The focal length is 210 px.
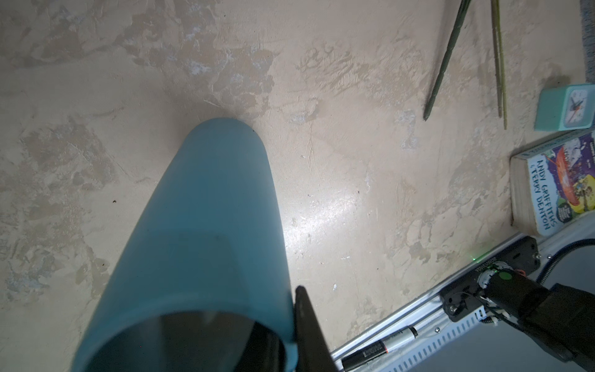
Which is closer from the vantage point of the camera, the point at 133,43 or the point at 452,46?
the point at 133,43

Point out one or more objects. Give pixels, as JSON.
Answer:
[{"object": "mint clock", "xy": [566, 106]}]

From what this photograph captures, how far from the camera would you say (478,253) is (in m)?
0.374

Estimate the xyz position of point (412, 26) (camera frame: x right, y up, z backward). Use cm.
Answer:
(16.9, 19.1, -27.7)

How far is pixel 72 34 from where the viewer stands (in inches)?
8.74

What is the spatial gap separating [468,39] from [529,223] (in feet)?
0.979

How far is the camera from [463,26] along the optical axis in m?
0.288

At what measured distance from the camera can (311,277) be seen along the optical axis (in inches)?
12.93

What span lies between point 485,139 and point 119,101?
1.695ft

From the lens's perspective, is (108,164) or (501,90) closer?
(108,164)

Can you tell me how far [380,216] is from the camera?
1.071ft

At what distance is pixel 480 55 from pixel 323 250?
351 millimetres

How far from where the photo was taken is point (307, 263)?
0.322 meters

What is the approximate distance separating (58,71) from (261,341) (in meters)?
0.330

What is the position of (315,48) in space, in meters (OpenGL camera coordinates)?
(0.038, 0.155, -0.263)

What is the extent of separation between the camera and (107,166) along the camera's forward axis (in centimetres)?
25.2

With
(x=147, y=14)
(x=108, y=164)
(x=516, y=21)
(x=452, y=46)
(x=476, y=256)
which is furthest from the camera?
(x=476, y=256)

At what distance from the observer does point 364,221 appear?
324 mm
